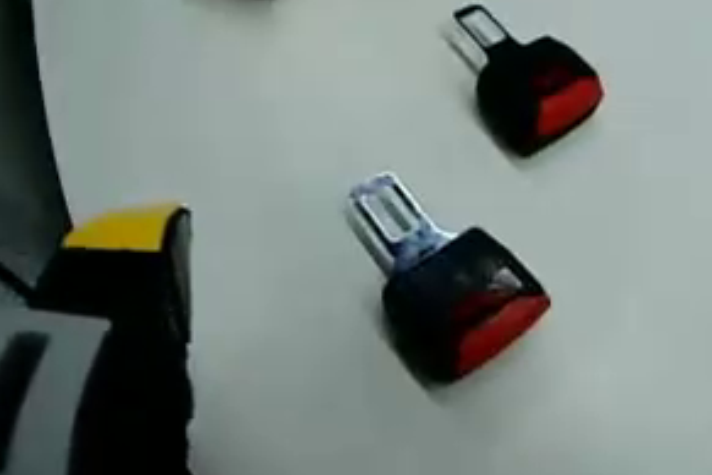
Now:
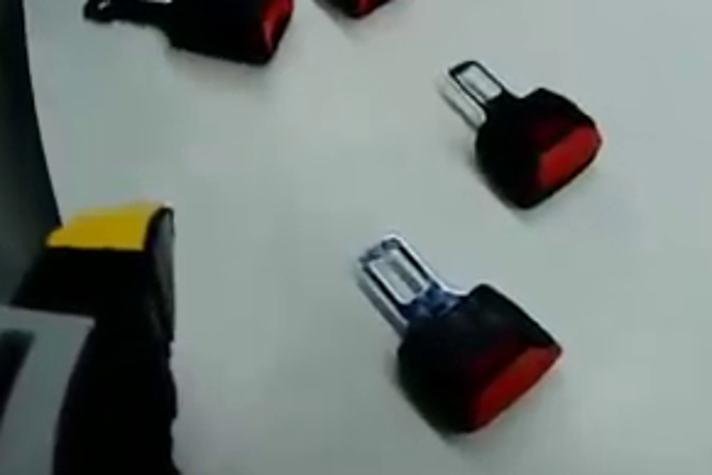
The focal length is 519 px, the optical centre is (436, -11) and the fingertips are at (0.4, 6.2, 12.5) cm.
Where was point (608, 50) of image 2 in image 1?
[613, 8]
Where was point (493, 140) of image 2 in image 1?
[493, 85]
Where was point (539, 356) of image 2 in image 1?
[527, 305]
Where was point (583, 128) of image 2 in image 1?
[586, 80]
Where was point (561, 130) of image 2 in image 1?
[563, 80]
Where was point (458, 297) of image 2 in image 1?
[449, 239]
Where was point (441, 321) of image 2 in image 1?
[429, 263]
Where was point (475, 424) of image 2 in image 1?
[458, 374]
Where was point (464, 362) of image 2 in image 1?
[449, 308]
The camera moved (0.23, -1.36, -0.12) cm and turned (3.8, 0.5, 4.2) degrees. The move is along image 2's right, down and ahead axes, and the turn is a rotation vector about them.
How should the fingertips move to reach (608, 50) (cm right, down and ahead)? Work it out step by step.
Same point in image 1: (613, 8)
Lens distortion: too large to triangulate
Depth by eye ≈ 31.7 cm
Right of the camera ≈ 10.9 cm
Down from the camera ≈ 3.9 cm
Offset = (right, down, depth) - fingertips = (10.9, 3.9, 31.7) - (0.4, 6.2, 12.5) = (10.5, -2.3, 19.2) cm
Between the fingers? no
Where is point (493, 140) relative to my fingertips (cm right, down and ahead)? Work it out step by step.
Same point in image 1: (493, 85)
Lens distortion: too large to triangulate
Depth by eye ≈ 23.7 cm
Right of the camera ≈ 2.6 cm
Down from the camera ≈ 7.1 cm
Offset = (right, down, depth) - fingertips = (2.6, 7.1, 23.7) - (0.4, 6.2, 12.5) = (2.2, 0.9, 11.2) cm
Between the fingers? no
